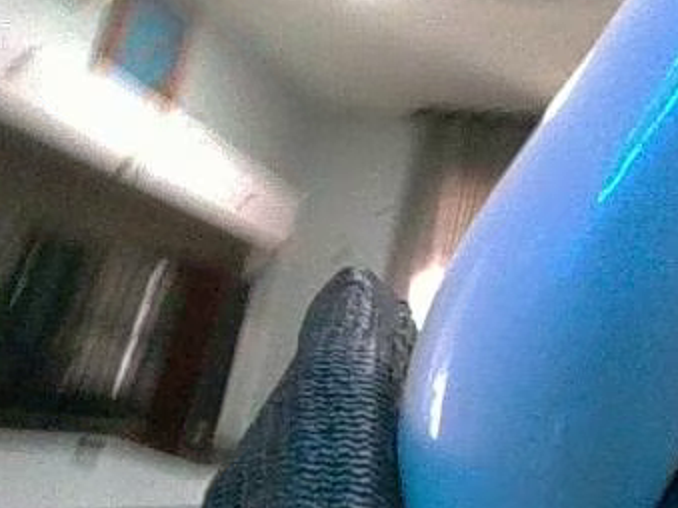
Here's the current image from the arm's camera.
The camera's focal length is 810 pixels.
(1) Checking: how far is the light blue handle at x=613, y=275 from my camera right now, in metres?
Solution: 0.059 metres.
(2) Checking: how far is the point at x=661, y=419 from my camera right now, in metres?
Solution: 0.060 metres.
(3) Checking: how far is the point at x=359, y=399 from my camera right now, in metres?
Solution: 0.072 metres.
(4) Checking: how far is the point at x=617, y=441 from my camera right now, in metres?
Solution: 0.060 metres.
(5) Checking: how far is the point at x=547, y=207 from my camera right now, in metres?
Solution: 0.063 metres.
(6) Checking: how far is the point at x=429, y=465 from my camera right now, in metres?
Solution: 0.065 metres.
